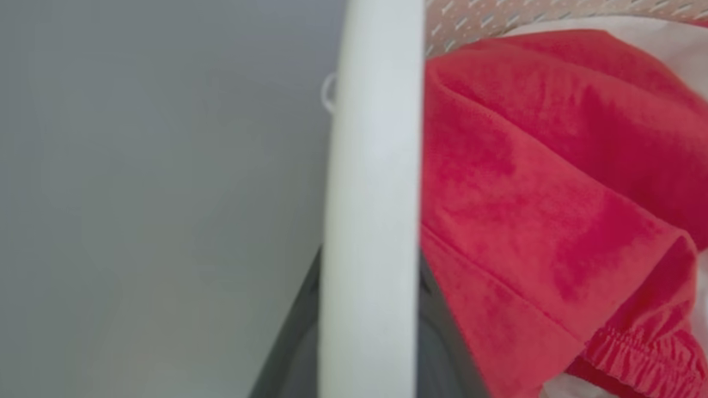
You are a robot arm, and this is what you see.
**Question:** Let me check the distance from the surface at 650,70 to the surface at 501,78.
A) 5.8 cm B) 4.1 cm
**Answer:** A

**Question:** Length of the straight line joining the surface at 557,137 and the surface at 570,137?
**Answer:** 0.5 cm

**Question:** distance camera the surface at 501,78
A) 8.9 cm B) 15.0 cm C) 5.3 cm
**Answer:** B

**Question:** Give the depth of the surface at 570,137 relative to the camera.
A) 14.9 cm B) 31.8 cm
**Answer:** A

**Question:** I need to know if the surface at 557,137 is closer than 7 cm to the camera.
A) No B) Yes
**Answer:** A

